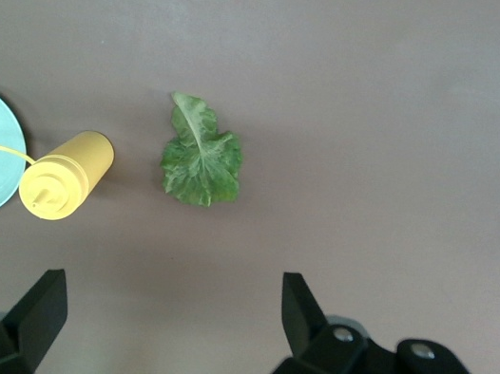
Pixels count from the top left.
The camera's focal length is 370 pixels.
You're trying to reach the leaf at [201, 164]. Move left or right? Answer in JSON.
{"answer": "right"}

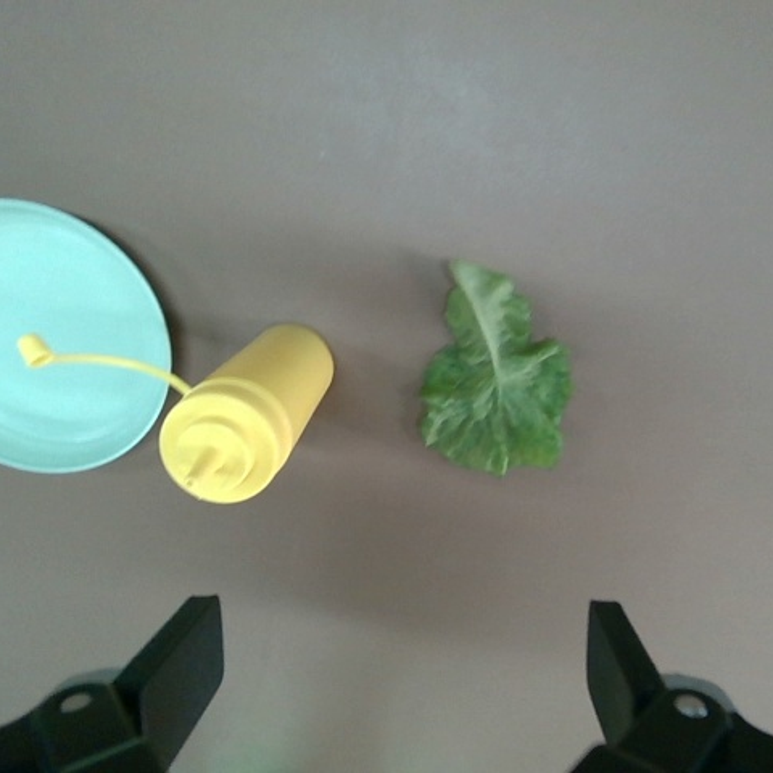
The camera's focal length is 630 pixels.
You're trying to reach the leaf at [496, 387]. Move left or right? Answer in JSON.
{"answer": "right"}

